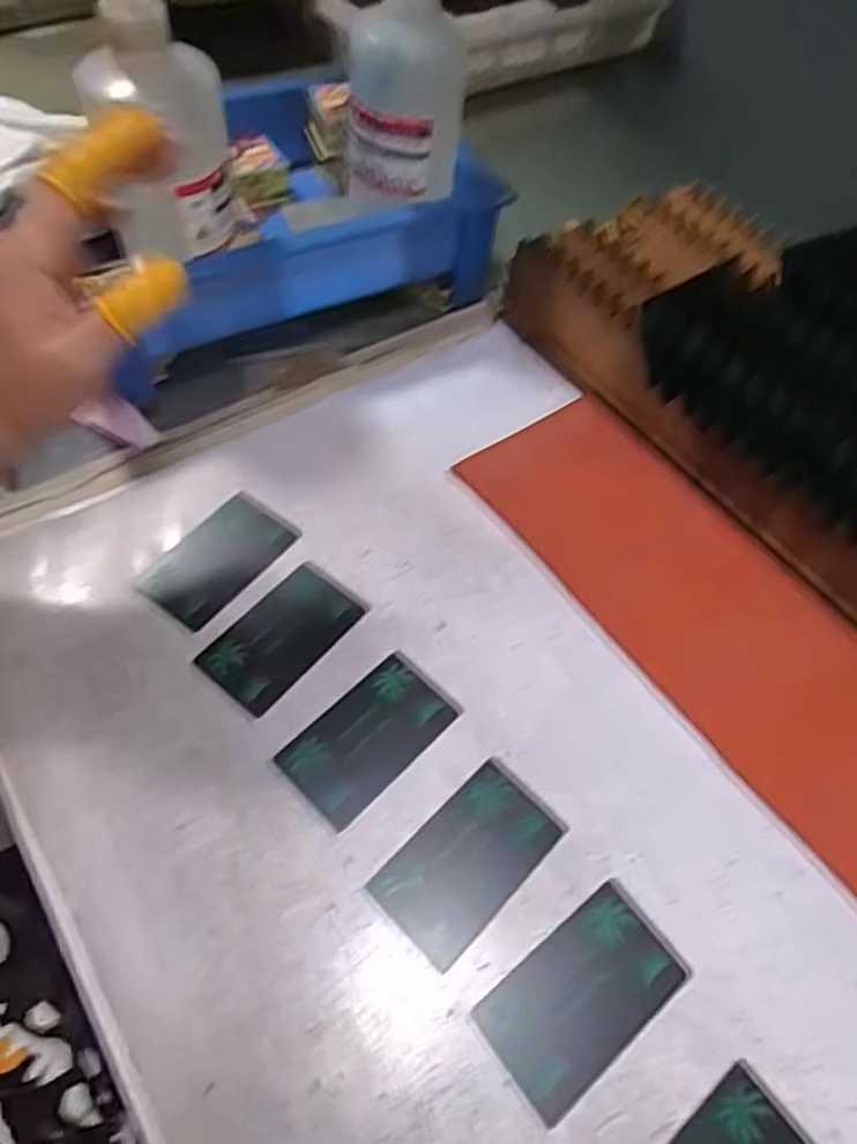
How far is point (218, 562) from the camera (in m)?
0.401
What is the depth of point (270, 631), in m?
0.381
